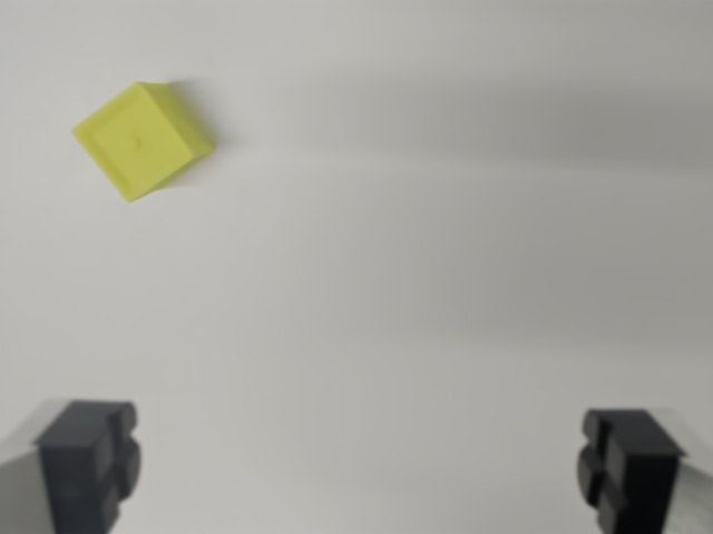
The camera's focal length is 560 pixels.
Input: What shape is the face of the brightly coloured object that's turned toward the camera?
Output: Roughly square
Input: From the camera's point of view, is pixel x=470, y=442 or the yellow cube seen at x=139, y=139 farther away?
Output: Pixel x=470, y=442
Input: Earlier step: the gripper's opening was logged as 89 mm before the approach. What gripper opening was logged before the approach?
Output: The gripper's opening was logged as 89 mm.
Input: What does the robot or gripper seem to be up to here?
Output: It may be getting ready to pick up the small yellow block, though the gripper isn't holding anything yet.
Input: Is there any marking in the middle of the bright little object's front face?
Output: Yes, there is a small raised or dimpled spot near the centre of the face.
